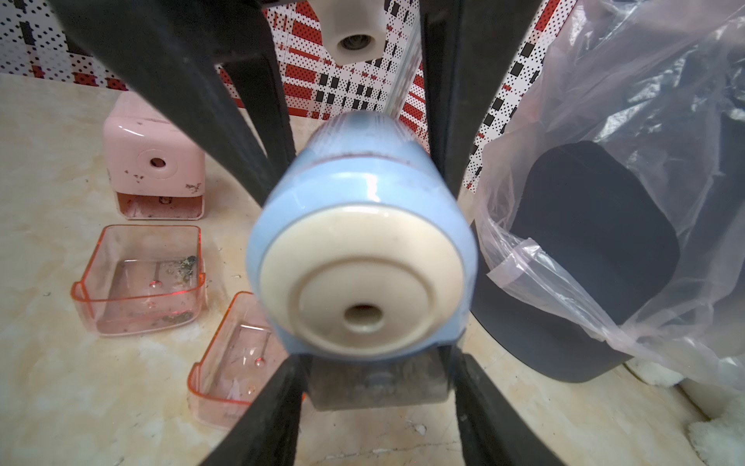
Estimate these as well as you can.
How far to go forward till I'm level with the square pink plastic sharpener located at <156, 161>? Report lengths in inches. 4.8 in.
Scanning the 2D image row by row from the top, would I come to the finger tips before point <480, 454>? Yes.
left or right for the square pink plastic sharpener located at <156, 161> Left.
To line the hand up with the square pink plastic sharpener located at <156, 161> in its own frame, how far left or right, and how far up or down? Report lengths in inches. 6.2 in left; 1.8 in up.
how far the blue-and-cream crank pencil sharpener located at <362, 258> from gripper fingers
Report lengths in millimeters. 63 mm.
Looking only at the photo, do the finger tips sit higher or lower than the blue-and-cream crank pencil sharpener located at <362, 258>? Lower.
